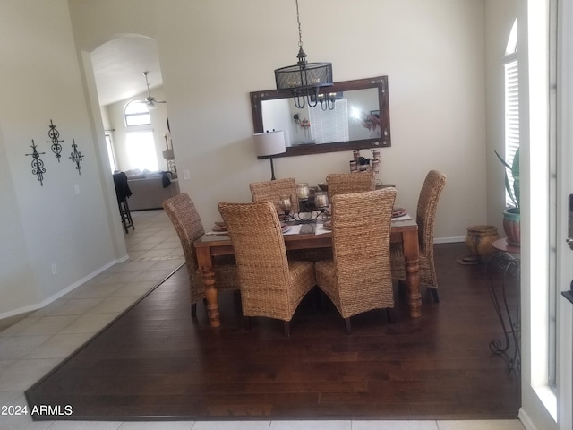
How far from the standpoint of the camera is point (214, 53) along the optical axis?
492cm

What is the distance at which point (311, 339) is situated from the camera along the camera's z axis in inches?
118

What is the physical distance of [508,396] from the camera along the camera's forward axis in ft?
7.12

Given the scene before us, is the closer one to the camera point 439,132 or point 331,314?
point 331,314

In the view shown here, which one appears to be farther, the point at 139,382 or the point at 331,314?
the point at 331,314

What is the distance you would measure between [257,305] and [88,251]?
2887mm

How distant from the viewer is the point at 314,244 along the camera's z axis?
10.2ft

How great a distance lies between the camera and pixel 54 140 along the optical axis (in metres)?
4.60

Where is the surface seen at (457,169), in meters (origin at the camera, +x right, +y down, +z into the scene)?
(1.93, -0.51, 4.80)

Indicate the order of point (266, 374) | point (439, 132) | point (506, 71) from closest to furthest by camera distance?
1. point (266, 374)
2. point (506, 71)
3. point (439, 132)

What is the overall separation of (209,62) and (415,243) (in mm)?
3292

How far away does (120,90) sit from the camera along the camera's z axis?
10805mm

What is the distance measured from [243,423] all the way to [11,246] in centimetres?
315

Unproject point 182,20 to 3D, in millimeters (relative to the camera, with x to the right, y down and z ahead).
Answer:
(-1196, -2233, 4891)

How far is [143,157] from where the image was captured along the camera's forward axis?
1275 cm

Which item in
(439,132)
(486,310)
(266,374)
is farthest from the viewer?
(439,132)

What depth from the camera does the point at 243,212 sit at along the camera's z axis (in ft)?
9.21

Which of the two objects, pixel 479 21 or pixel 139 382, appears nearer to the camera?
pixel 139 382

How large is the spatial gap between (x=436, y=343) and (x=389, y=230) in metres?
0.79

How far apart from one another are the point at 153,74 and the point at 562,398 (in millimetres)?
10338

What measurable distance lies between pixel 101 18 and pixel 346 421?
506 cm

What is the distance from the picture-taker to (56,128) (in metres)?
4.67

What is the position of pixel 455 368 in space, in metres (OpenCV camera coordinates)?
(0.97, 0.88, 2.46)
